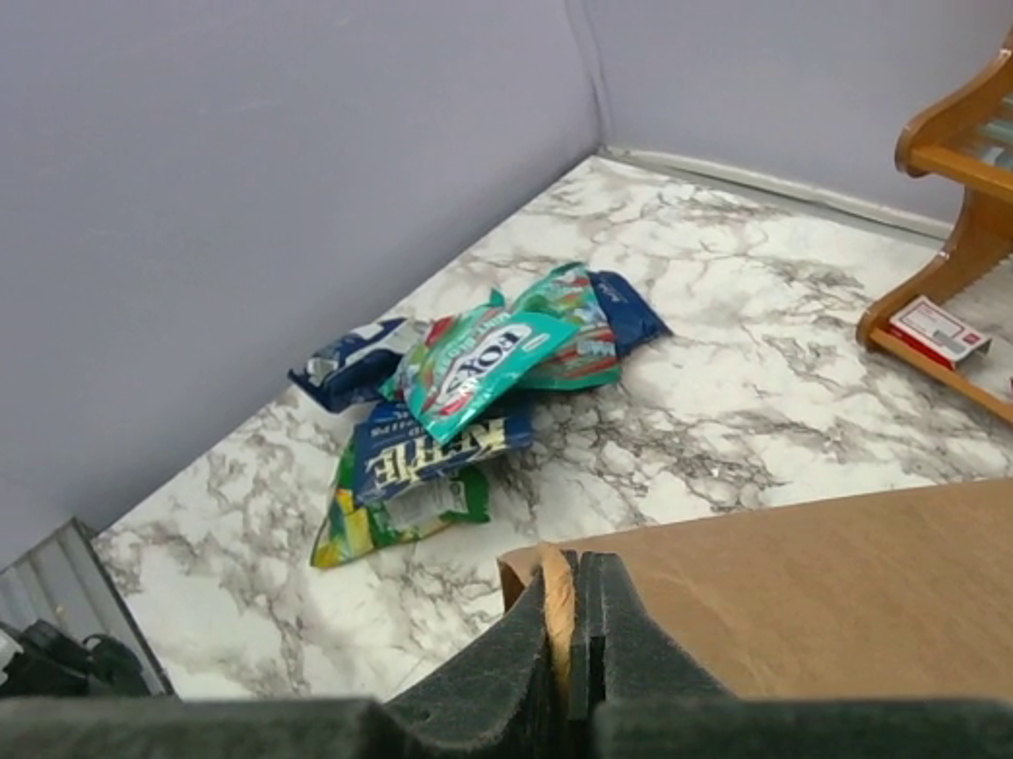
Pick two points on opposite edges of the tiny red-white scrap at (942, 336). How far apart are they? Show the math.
Actual size ≈ 6.6 cm
Opposite edges: (902, 311), (972, 356)
Apparent size = √((972 − 902)² + (356 − 311)²) = 83 px
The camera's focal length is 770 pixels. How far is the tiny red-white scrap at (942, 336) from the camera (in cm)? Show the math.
Depth = focal length × actual size / apparent size = 770 × 6.6 / 83 = 61.2 cm
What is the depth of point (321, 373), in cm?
68.3
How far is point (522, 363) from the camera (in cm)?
56.9
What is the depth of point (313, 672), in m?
0.565
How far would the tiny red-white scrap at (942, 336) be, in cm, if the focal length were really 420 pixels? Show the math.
Depth = focal length × actual size / apparent size = 420 × 6.6 / 83 = 33.4 cm
